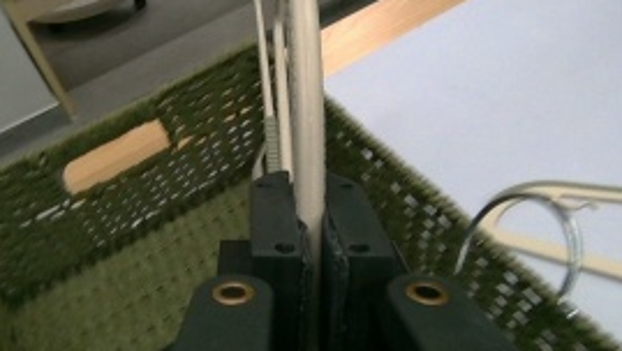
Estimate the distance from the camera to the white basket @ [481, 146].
I'd need a view that shows the white basket, and this one doesn't.
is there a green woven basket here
yes
